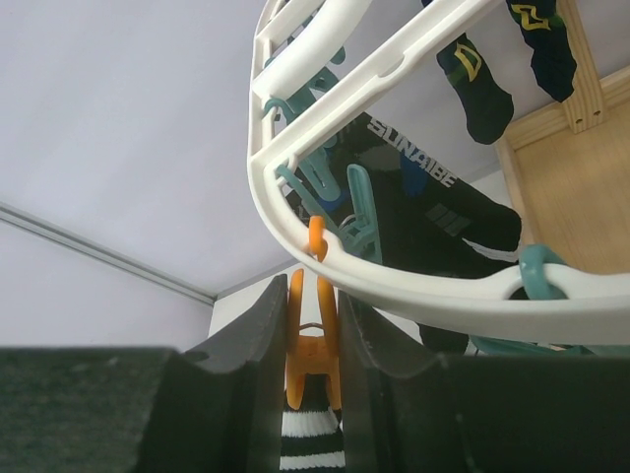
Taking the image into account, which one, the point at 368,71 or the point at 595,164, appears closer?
the point at 368,71

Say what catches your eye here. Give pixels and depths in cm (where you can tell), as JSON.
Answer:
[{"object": "striped cuff", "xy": [313, 448]}, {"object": "peg", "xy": [313, 345], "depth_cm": 12.9}]

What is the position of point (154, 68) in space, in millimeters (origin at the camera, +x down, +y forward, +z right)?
(-235, 517, -220)

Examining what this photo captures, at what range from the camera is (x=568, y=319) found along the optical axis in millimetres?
87

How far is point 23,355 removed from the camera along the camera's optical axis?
0.03 m

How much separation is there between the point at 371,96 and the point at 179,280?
3.152 feet

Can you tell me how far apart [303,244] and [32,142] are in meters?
0.71

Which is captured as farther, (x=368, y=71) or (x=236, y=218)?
(x=236, y=218)

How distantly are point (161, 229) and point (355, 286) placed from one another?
0.80 meters

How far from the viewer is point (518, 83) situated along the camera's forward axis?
54.2 cm

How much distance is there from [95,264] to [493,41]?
939 mm

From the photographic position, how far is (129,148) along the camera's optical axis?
2.102ft

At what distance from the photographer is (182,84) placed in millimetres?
535

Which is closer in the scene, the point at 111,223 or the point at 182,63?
the point at 182,63

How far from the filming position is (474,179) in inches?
26.54

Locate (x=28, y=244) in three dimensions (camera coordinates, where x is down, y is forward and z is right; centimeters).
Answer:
(0.6, 83.5, -63.3)

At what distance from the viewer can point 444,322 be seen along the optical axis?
0.352 feet

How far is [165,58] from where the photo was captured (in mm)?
504
